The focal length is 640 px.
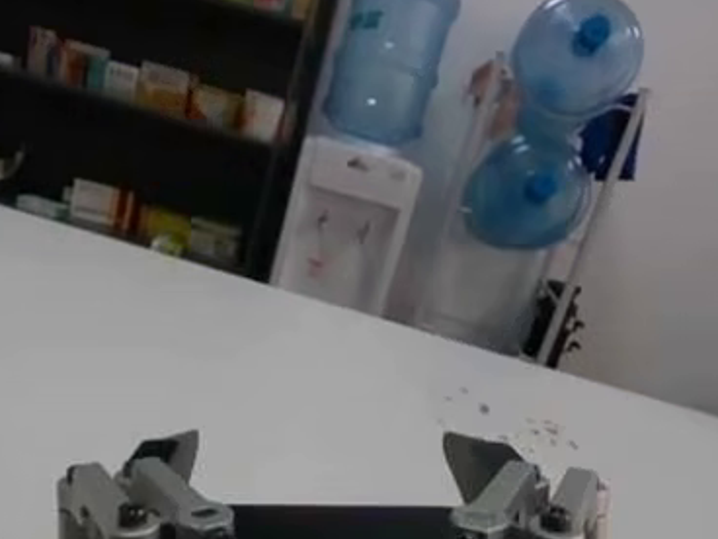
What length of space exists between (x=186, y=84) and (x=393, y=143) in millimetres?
625

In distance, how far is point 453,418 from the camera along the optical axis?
0.491 metres

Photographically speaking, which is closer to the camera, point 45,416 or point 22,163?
point 45,416

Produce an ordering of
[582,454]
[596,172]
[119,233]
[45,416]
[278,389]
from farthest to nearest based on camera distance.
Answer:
[119,233]
[596,172]
[582,454]
[278,389]
[45,416]

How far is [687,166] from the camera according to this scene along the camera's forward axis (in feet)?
6.204

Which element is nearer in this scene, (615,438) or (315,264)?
(615,438)

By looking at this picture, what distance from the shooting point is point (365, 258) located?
5.366ft

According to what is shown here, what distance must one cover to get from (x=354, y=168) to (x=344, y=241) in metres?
0.186

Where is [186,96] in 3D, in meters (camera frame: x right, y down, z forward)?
(-0.497, -0.493, 1.804)

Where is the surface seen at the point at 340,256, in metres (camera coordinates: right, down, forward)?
(-0.052, -0.031, 1.637)

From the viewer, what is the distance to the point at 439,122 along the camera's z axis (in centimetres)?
188.4

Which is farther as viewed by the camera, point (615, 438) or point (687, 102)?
point (687, 102)

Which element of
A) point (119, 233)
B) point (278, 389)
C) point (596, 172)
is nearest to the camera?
point (278, 389)

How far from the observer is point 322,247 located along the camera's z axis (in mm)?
1627

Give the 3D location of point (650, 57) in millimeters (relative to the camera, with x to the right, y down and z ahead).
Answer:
(777, -568, 1825)

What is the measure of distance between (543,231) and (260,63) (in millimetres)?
921

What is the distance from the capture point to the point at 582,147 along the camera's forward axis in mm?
1638

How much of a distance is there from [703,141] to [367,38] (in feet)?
3.275

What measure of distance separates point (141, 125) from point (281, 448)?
171.0 cm

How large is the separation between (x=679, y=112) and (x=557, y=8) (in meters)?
0.605

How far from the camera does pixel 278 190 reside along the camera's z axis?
6.187ft

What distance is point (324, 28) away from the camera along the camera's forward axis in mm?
1787

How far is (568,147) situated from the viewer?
163.1cm
